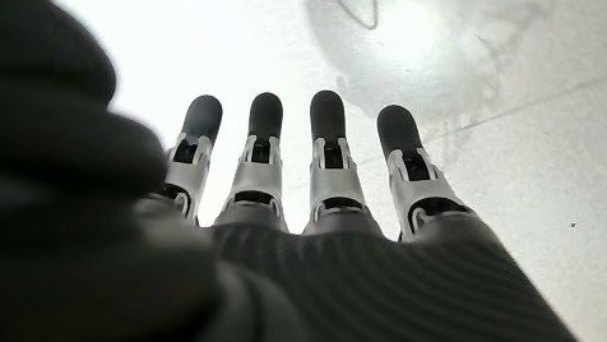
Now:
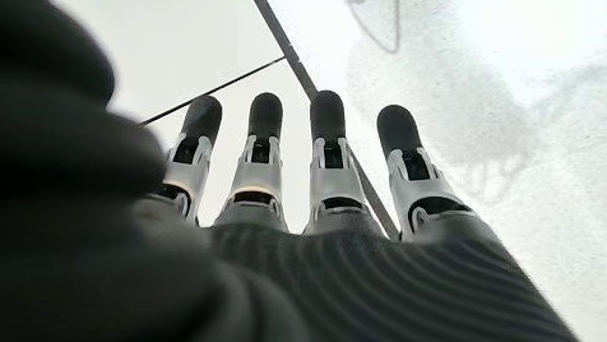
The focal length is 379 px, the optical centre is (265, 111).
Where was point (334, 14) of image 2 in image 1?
[132, 68]
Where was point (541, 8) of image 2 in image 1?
[270, 82]
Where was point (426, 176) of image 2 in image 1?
on the gripper
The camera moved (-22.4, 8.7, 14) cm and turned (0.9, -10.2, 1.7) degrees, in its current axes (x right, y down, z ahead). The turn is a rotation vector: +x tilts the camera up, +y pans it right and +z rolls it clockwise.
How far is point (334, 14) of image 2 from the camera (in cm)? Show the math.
In image 1: (132, 68)
Lens distortion: small
Without the rotation = (132, 68) rotated by (-0.9, 10.2, -1.7) degrees = (203, 79)
Disparity in x = 203 - 334 = -131 px
Pixels from centre = 203 - 265 = -62 px
Depth = (focal length * move right - pixels from centre * move ahead) / disparity = (379 * (-22.4) - (-62) * 14) / (-131) = (-8489.6 - (-868)) / (-131) = -7621.6 / (-131) = 58.2 cm
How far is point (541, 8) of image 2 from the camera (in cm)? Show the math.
In image 1: (270, 82)
Lens distortion: small
Without the rotation = (270, 82) rotated by (-0.9, 10.2, -1.7) degrees = (338, 86)
Disparity in x = 338 - 541 = -203 px
Pixels from centre = 338 - 265 = 73 px
Depth = (focal length * move right - pixels from centre * move ahead) / disparity = (379 * (-22.4) - 73 * 14) / (-203) = (-8489.6 - 1022) / (-203) = -9511.6 / (-203) = 46.9 cm
